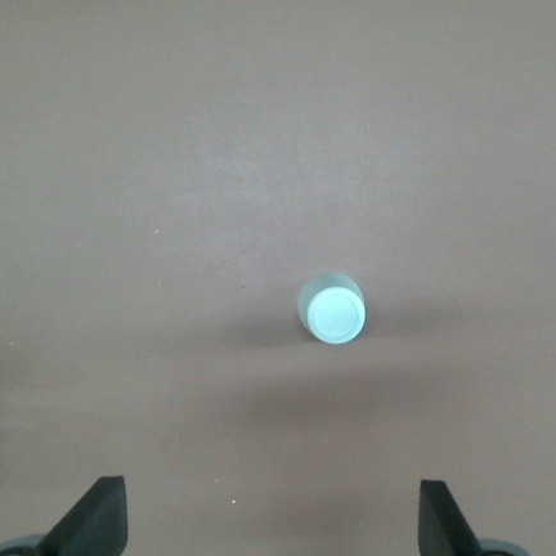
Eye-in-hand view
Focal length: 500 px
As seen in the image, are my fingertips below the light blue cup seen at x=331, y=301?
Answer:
yes
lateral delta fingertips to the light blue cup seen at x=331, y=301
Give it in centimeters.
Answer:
right 3.3
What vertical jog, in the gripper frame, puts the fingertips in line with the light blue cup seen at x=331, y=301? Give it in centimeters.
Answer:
up 3.3
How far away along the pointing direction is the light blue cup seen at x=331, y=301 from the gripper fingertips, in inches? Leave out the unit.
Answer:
12.0
